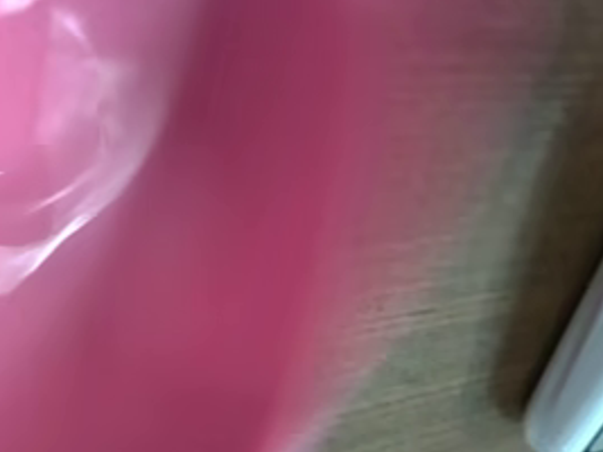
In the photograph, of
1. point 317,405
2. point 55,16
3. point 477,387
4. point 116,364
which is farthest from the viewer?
point 477,387

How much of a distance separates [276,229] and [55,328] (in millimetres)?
34

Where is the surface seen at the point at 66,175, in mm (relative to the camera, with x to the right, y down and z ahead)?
(-28, -6, 87)

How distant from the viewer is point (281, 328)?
11.8 centimetres

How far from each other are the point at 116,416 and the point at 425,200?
5.9 cm

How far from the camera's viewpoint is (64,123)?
84 mm

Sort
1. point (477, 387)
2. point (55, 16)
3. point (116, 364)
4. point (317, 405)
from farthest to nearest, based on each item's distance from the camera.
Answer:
point (477, 387)
point (317, 405)
point (116, 364)
point (55, 16)

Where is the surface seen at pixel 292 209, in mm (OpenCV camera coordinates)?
(-2, -2, 107)

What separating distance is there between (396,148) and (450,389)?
2.34 inches

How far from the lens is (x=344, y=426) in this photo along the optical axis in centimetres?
13.6

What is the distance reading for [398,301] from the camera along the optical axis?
126 millimetres

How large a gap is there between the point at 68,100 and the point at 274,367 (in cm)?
5.8

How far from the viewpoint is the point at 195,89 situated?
0.091 meters

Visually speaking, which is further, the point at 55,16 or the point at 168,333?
the point at 168,333

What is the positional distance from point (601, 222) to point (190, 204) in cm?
8.3

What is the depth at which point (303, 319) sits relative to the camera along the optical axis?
11.9 centimetres

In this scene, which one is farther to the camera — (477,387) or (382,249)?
(477,387)

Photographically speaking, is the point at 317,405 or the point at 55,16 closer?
the point at 55,16

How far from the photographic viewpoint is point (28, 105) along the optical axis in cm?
8.1

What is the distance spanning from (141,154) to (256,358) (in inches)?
1.70

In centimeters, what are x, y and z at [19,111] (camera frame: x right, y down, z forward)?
(-3.2, -1.3, 8.1)

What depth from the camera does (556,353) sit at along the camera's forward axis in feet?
0.501

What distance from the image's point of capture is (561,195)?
0.132m
